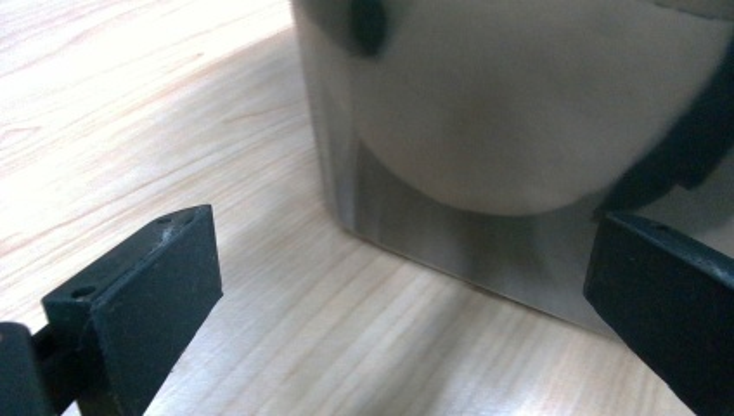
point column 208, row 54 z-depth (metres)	0.226
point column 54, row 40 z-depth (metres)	0.221
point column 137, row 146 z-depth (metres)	0.181
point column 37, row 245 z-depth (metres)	0.149
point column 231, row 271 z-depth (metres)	0.150
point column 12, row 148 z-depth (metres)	0.175
